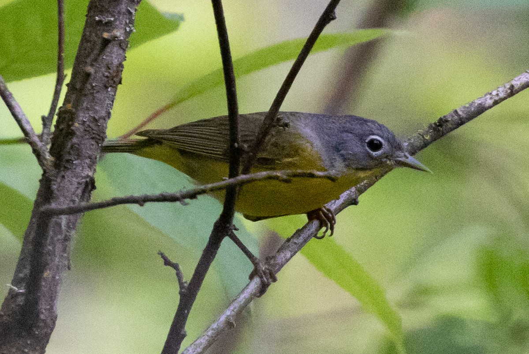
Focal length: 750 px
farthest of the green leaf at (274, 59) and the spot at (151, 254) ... the spot at (151, 254)
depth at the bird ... 246 mm
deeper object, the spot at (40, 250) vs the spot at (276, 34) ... the spot at (276, 34)
